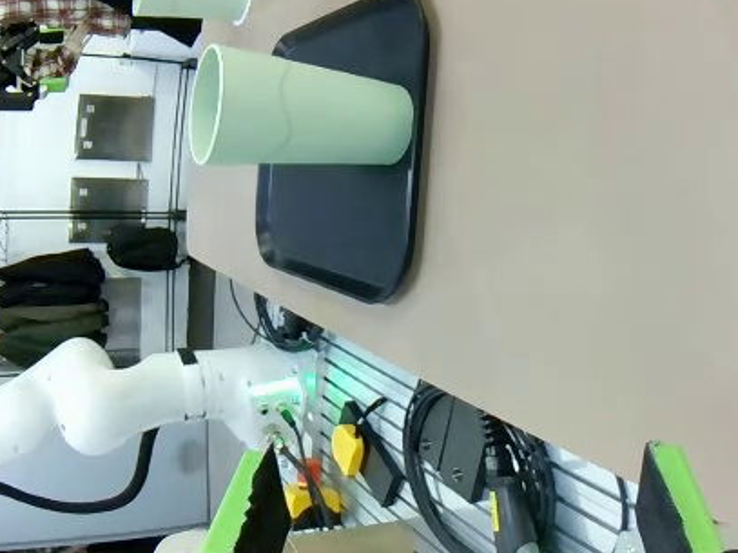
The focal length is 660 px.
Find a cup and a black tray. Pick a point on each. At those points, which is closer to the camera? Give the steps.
Cup: pixel (263, 109), depth ≈ 42.1 cm
Black tray: pixel (336, 223), depth ≈ 61.4 cm
Compare the depths: 42.1 < 61.4
Answer: cup
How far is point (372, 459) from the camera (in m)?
0.838
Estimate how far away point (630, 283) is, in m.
0.342
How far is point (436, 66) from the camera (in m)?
0.480
